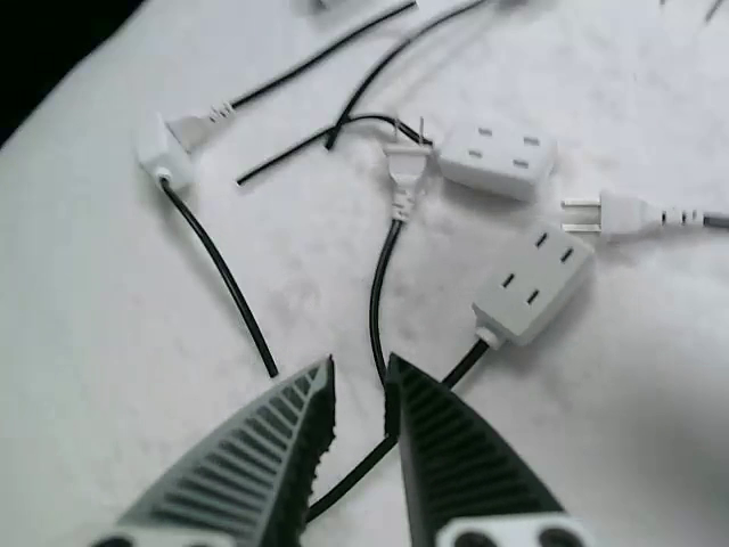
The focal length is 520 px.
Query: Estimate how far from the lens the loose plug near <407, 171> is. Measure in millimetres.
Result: about 239 millimetres
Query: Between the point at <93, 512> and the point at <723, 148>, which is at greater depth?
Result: the point at <93, 512>
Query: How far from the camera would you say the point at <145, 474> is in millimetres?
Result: about 248 millimetres
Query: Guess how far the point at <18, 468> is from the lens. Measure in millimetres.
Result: about 273 millimetres
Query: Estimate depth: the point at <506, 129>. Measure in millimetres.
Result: about 230 millimetres
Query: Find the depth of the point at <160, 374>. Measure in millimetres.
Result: about 256 millimetres
